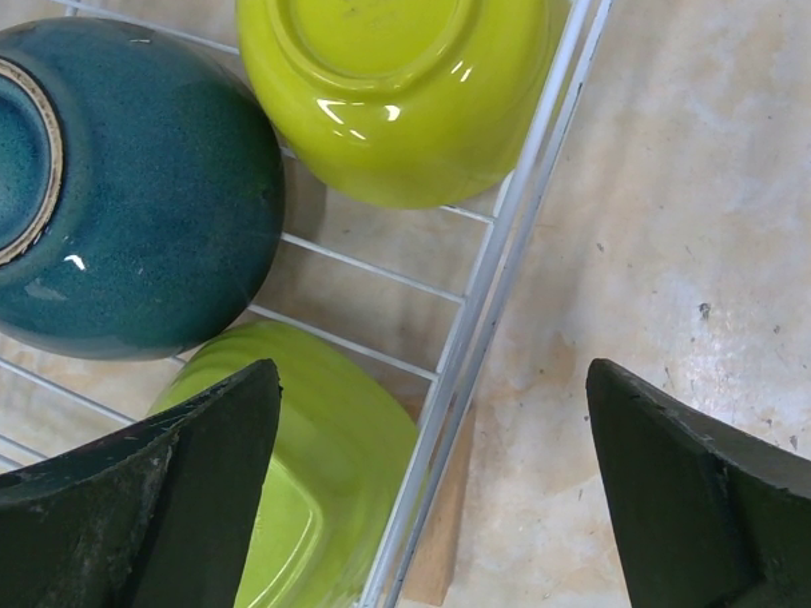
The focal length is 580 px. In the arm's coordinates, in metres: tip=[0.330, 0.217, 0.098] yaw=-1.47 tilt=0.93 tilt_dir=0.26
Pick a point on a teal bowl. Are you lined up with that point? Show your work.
Teal bowl: at (83, 193)
Spot straight below the gripper: (477, 353)
Error right in the picture ≈ -0.095 m
Error up in the picture ≈ 0.047 m
Picture right, in the arm's axes = (cos(yaw), sin(yaw)) = (cos(-1.47), sin(-1.47)) = (0.101, -0.995)
Picture up, in the arm's axes = (-sin(yaw), cos(yaw)) = (0.995, 0.101)
Move = error right × picture right + error up × picture up = -0.095 × (0.101, -0.995) + 0.047 × (0.995, 0.101) = (0.037, 0.099) m
Target = tip + move = (0.330, 0.217) + (0.037, 0.099) = (0.367, 0.316) m
Length of the move = √(0.037² + 0.099²) = 0.106 m
Lined up (within 0.02 m)? 0.106 ≥ 0.02, so no
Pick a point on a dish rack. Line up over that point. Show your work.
Dish rack: at (441, 428)
Spot straight below the gripper: (477, 353)
Error right in the picture ≈ -0.012 m
Error up in the picture ≈ -0.028 m
Picture right, in the arm's axes = (cos(yaw), sin(yaw)) = (cos(-1.47), sin(-1.47)) = (0.101, -0.995)
Picture up, in the arm's axes = (-sin(yaw), cos(yaw)) = (0.995, 0.101)
Move = error right × picture right + error up × picture up = -0.012 × (0.101, -0.995) + (-0.028) × (0.995, 0.101) = (-0.029, 0.009) m
Target = tip + move = (0.330, 0.217) + (-0.029, 0.009) = (0.301, 0.226) m
Length of the move = √((-0.029)² + 0.009²) = 0.030 m
Lined up before moving (within 0.02 m)? 0.030 ≥ 0.02, so no
